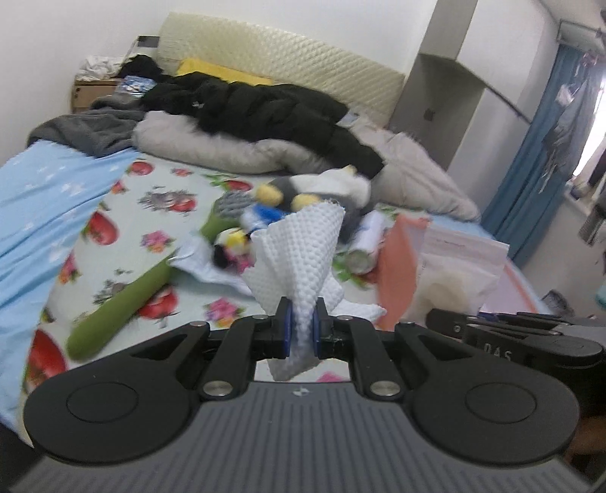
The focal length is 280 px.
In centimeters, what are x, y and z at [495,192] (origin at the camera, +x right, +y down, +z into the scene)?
(179.2, -42.0, 216.0)

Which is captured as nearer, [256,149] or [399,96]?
[256,149]

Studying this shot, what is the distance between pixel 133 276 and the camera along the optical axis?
0.36m

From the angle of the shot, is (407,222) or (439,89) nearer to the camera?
(407,222)

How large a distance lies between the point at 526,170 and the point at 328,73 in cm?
188.9

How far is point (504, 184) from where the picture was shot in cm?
207.9

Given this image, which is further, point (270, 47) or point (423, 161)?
point (270, 47)

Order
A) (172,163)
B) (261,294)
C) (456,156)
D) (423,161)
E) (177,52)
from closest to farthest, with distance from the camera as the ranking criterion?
(261,294) → (172,163) → (423,161) → (177,52) → (456,156)

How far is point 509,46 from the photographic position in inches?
50.63

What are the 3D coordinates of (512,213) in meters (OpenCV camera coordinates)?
(1.880, -0.216, 2.027)

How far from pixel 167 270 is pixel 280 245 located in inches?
11.03

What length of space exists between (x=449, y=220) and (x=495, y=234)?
1.74m

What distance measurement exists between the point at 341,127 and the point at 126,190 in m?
0.58

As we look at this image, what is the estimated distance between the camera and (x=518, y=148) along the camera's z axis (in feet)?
6.22

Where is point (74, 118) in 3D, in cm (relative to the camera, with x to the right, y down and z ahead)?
(-74.5, -39.0, 63.7)

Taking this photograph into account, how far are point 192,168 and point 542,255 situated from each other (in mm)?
2637

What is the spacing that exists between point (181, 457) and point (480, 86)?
2.34 meters

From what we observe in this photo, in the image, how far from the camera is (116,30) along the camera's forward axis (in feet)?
3.91

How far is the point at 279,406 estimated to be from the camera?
5.4 centimetres

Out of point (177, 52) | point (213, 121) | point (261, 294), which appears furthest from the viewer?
point (177, 52)

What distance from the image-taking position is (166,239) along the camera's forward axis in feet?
1.48

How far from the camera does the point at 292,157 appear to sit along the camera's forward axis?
742 millimetres

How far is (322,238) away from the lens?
158 mm
